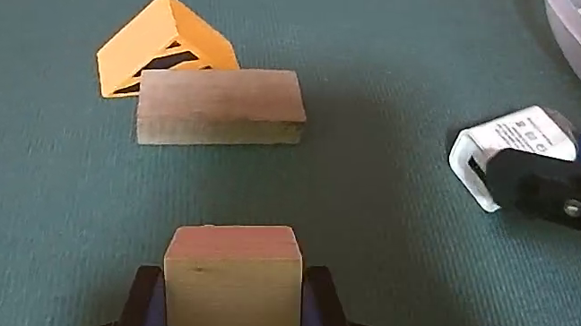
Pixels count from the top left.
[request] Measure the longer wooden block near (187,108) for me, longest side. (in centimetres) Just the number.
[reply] 5.9
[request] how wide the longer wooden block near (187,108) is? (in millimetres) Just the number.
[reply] 27
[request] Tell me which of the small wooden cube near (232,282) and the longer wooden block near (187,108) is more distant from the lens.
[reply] longer wooden block
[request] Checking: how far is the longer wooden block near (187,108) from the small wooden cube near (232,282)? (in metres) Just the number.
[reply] 0.088
